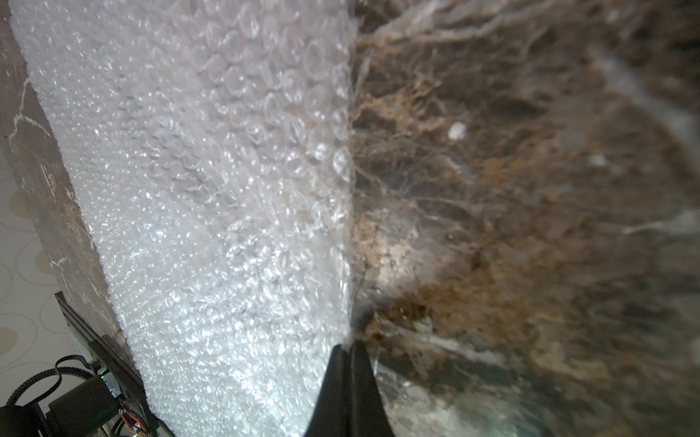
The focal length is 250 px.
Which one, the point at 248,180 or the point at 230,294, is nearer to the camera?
the point at 248,180

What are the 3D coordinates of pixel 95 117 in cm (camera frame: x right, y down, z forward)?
(-16.1, -5.9, 15.5)

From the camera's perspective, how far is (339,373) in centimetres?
7.6

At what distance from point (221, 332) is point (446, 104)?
0.516 ft

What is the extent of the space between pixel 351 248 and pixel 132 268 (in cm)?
20.4

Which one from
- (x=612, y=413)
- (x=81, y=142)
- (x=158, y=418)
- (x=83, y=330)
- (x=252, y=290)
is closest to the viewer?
(x=612, y=413)

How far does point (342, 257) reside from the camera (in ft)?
0.299

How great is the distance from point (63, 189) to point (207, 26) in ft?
1.016

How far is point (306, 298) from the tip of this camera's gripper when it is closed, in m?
0.028

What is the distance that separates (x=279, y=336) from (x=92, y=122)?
0.588ft

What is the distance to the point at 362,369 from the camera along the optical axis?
0.255 ft

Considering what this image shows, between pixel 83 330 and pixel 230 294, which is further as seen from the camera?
pixel 83 330

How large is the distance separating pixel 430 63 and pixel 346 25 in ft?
0.088

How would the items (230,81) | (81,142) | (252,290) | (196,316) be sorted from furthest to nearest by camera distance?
(81,142) → (196,316) → (252,290) → (230,81)

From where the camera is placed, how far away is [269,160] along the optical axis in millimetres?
91

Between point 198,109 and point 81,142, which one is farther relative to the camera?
point 81,142

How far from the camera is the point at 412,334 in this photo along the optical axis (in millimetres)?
86

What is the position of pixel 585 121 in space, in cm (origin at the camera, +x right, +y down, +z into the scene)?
(4.9, -1.9, 5.0)

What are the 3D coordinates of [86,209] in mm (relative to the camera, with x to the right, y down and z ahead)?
(-236, -6, 220)

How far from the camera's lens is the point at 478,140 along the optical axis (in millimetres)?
61

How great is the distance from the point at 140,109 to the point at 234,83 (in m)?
0.074

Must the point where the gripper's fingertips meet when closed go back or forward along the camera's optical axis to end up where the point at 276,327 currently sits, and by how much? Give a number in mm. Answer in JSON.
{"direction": "forward", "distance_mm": 25}

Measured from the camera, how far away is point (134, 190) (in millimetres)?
154

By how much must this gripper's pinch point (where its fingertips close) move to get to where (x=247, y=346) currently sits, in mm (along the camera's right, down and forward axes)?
(-57, 16, 41)

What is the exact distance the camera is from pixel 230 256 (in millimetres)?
119

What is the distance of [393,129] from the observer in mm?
71

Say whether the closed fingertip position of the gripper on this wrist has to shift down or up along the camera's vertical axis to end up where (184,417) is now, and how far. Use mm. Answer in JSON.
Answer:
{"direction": "down", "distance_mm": 127}
